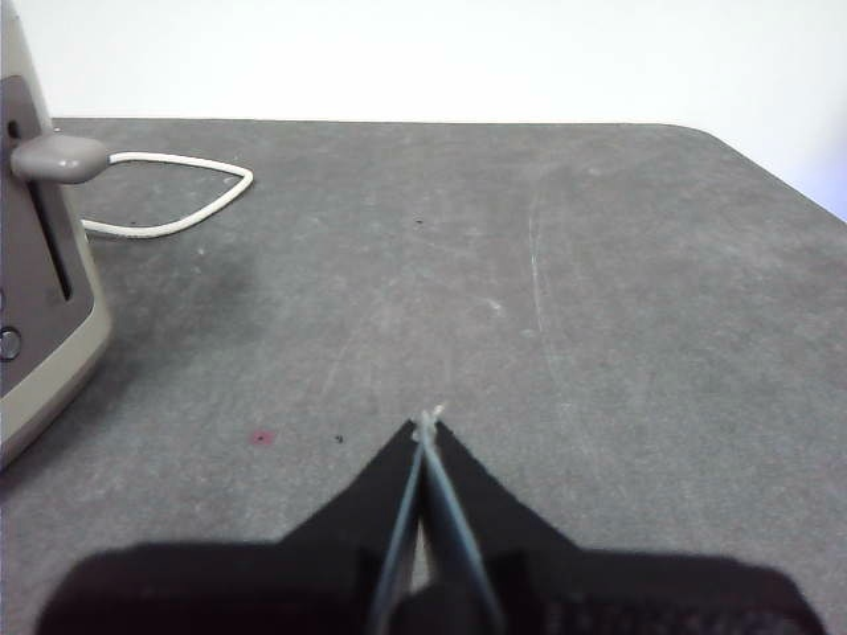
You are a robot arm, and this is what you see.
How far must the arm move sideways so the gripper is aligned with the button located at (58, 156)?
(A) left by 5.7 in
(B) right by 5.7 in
(A) left by 5.7 in
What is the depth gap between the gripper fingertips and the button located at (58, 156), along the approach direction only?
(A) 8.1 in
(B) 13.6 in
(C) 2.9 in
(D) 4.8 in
(D) 4.8 in
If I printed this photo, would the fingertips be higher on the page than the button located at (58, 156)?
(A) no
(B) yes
(A) no
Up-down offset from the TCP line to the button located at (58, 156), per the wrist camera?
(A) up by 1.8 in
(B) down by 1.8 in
(A) up by 1.8 in
